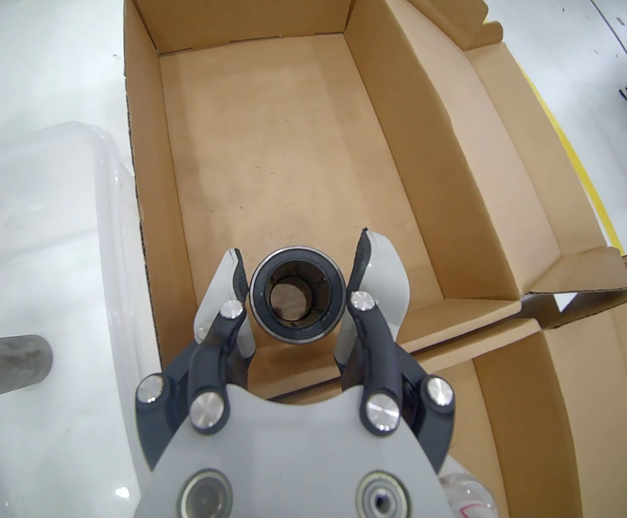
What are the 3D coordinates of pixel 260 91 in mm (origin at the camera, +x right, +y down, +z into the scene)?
(-42, -154, 227)

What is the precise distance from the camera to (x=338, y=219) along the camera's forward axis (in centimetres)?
20.6

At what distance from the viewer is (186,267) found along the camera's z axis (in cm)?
17.5

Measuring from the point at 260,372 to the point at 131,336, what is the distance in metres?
0.072

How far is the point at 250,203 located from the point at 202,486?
0.597 feet

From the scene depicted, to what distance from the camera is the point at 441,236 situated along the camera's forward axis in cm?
18.9

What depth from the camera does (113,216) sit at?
9.7 cm

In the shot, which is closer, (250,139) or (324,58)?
(250,139)

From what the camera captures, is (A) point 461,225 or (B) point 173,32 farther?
(B) point 173,32

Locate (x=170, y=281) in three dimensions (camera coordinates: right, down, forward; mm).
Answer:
(-82, 20, 142)

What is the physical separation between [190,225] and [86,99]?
0.174 meters

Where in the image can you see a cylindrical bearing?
(322,294)

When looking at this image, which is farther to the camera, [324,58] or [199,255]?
[324,58]

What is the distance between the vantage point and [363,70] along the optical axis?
235 millimetres

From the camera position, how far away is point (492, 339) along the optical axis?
128 mm

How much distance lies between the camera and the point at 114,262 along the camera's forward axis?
9.3 centimetres

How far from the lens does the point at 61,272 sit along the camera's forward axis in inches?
7.04

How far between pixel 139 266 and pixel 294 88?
216 mm
